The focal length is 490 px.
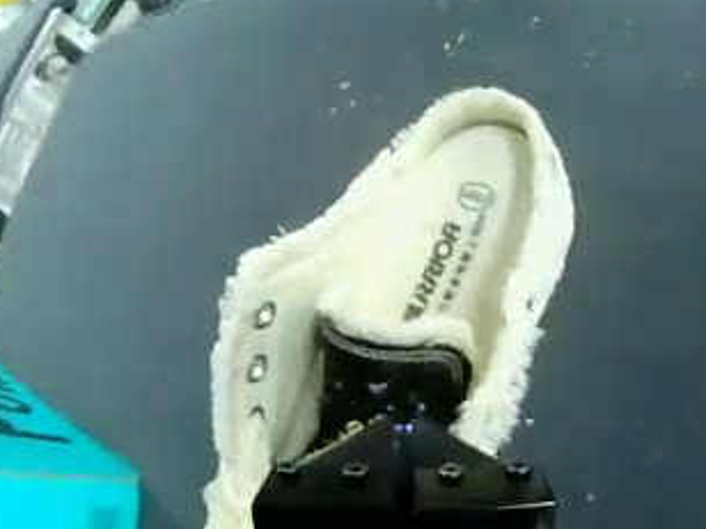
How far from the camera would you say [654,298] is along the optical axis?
17.2 centimetres

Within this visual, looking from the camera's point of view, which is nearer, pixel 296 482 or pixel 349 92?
pixel 296 482

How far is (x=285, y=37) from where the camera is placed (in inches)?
13.13

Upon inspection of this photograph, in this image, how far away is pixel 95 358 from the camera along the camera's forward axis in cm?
32.6

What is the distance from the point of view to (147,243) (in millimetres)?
330

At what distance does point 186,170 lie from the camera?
0.334 m

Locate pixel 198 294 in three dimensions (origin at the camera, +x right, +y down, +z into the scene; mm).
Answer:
(-96, 19, 289)

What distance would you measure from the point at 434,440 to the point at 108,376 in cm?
29.2

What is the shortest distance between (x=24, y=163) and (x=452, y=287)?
316.4cm

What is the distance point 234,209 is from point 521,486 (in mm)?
253

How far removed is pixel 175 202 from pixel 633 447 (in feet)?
1.029

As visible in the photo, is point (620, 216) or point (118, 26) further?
point (118, 26)

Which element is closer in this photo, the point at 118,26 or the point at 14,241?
the point at 14,241

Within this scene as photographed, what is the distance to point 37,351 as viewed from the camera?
0.375 metres

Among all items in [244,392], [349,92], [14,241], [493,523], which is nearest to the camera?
[493,523]

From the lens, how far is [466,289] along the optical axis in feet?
0.598

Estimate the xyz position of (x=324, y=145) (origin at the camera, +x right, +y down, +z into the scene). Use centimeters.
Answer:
(-1.7, -6.9, 27.7)

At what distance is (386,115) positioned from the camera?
0.263 metres

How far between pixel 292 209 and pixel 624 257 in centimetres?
17.7

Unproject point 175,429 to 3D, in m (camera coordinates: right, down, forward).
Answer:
(-0.109, 0.099, 0.269)

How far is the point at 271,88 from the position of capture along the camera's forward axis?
0.319 m

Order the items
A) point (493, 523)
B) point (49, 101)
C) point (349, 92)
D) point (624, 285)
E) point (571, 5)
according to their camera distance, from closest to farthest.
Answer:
1. point (493, 523)
2. point (624, 285)
3. point (571, 5)
4. point (349, 92)
5. point (49, 101)

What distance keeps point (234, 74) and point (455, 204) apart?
23.7cm
